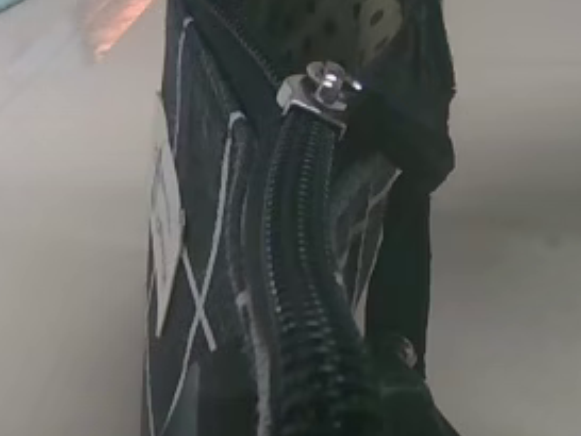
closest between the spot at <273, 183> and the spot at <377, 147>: the spot at <273, 183>
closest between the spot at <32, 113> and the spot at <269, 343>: the spot at <269, 343>
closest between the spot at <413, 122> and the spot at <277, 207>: the spot at <277, 207>
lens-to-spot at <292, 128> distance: 88 mm
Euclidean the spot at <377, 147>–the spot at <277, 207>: 31 mm
